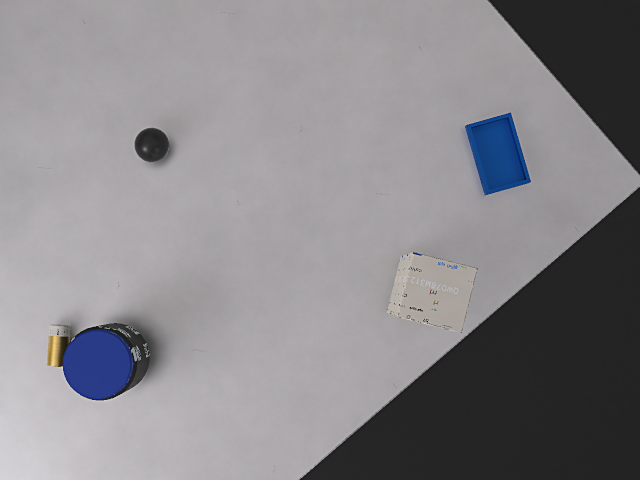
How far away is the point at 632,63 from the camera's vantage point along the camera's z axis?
2290mm

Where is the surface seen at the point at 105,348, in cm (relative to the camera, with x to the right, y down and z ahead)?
(-24.4, 12.3, 137.9)

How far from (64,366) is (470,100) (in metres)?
0.594

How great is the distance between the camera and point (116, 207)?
1516 millimetres

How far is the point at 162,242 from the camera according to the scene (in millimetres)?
1515

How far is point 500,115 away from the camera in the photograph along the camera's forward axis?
4.941 ft

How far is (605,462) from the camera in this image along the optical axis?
2.262 metres

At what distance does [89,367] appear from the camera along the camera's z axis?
1.378 metres

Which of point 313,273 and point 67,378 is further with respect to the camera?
point 313,273

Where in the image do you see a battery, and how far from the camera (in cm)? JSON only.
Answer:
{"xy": [57, 344], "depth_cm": 148.4}

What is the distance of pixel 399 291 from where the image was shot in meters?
1.380

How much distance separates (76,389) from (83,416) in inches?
5.49

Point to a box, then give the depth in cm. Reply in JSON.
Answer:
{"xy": [432, 291], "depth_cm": 131.0}

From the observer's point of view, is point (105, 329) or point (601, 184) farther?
point (601, 184)

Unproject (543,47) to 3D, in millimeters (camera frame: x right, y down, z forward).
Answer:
(422, -364, 2290)

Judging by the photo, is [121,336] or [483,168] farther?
[483,168]

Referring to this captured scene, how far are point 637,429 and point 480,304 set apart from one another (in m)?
0.890

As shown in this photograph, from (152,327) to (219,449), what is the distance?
0.173m

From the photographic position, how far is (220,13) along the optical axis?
152.6cm
